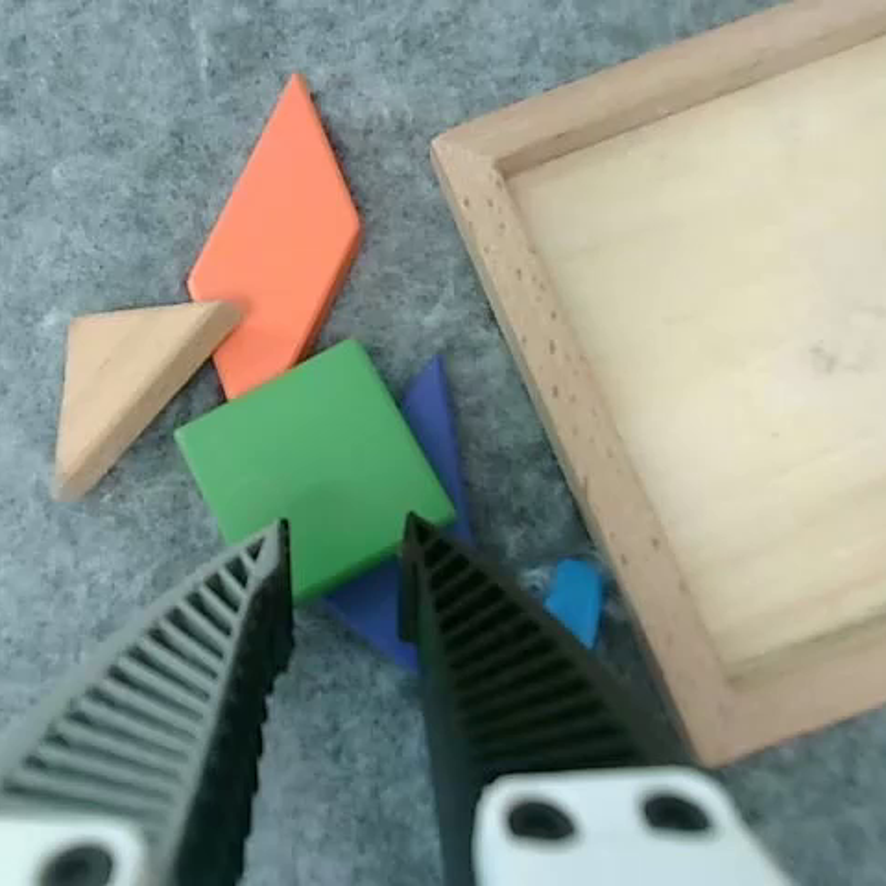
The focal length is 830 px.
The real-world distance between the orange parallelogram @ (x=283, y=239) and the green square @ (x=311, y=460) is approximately 0.05 meters.
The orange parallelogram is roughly 0.03 meters across.
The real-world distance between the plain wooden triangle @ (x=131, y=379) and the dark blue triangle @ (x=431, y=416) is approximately 0.06 meters.
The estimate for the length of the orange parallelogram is 0.05 meters.
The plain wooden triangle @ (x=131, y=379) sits 0.15 meters from the camera.
